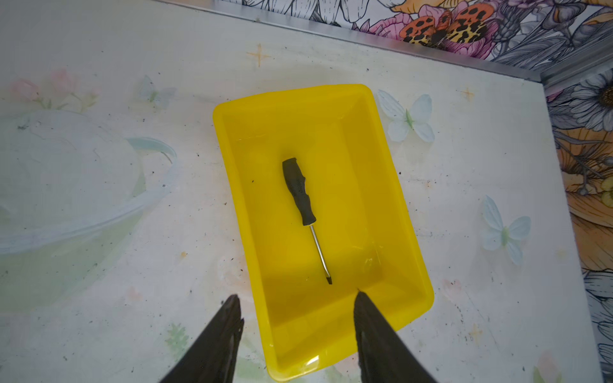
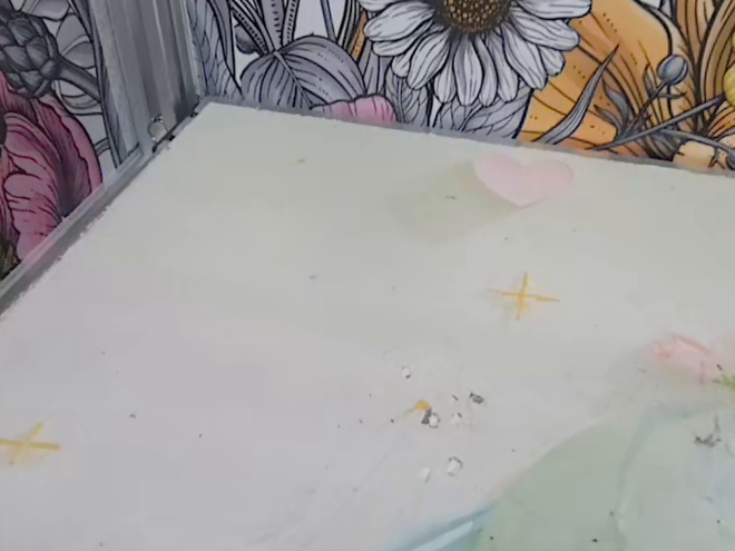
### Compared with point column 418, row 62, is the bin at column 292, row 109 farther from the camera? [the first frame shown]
No.

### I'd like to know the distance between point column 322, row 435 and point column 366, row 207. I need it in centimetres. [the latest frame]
Approximately 14.2 cm.

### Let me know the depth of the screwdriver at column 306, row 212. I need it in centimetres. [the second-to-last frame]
About 26.4 cm.

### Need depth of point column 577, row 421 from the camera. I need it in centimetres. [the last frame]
I'd estimate 26.0 cm.

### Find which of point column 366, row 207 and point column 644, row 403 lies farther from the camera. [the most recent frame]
Point column 366, row 207, it's more distant.

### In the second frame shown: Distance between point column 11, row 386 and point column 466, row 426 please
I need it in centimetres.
Approximately 16.6 cm.

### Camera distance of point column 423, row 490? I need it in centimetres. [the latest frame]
It's about 23.8 cm away.

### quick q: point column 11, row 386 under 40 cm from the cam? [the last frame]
Yes.

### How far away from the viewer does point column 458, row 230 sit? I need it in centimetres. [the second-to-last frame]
That's 33.6 cm.

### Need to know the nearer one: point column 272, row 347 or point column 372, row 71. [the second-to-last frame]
Point column 272, row 347, I think.

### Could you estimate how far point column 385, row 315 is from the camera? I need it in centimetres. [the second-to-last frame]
I'd say 21.2 cm.

